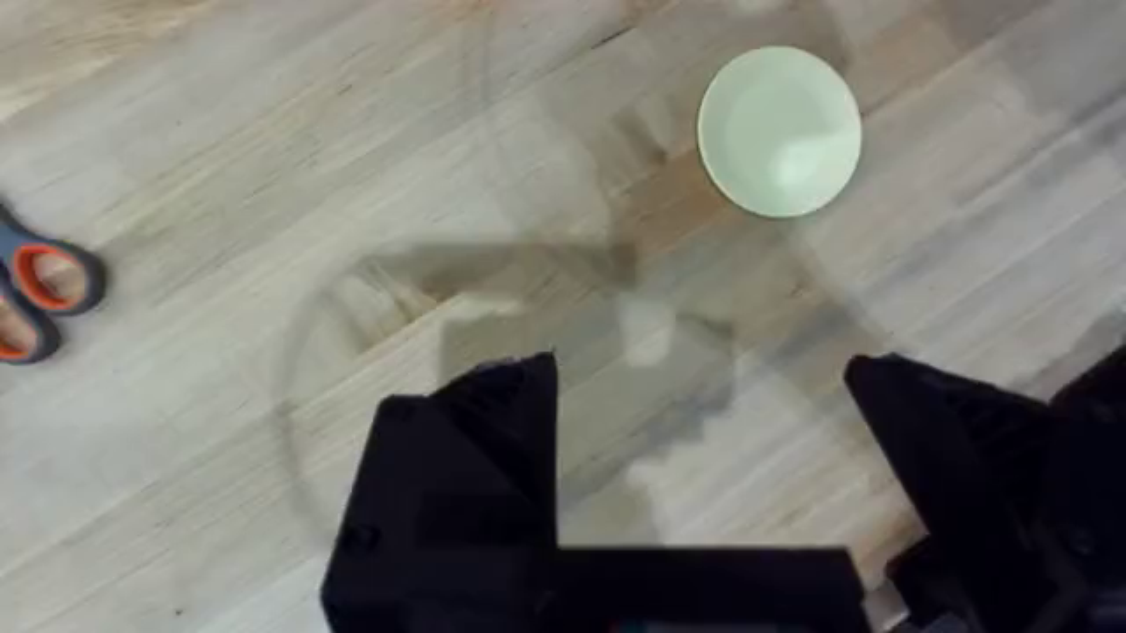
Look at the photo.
The cream plate has a width of 11.5 centimeters.
As far as I can tell, the cream plate is 43.3 centimeters from the camera.
